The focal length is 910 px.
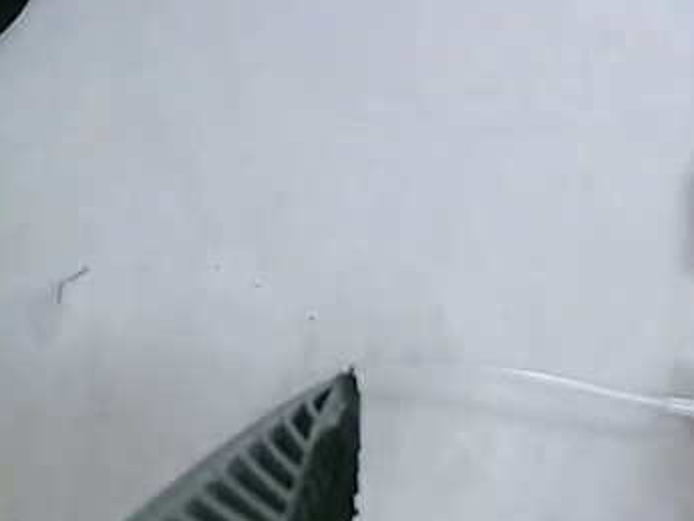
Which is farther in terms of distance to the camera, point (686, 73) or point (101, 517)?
point (686, 73)

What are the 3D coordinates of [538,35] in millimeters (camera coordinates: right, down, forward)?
(53, -63, 250)

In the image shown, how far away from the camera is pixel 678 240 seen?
22.0 centimetres

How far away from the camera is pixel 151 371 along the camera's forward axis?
18.6cm

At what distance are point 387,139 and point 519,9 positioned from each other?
65 millimetres

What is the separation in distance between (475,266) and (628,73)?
0.270 ft

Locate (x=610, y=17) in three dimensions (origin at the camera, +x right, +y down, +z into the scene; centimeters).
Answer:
(7.7, -7.1, 25.8)

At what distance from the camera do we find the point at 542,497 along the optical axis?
18.3 centimetres

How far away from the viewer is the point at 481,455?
0.186 meters

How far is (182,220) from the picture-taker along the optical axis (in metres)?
0.204

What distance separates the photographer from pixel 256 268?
0.200 metres

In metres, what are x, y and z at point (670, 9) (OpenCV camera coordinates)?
(0.097, -0.075, 0.263)

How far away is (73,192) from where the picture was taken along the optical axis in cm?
20.4

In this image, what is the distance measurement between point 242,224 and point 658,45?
13.4cm

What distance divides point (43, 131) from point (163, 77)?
0.031 meters

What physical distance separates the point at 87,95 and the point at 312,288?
72 mm

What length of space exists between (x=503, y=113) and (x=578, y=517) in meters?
0.103

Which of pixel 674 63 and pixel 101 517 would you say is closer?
pixel 101 517

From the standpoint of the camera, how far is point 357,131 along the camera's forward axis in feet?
0.733

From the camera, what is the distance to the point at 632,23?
0.258 m
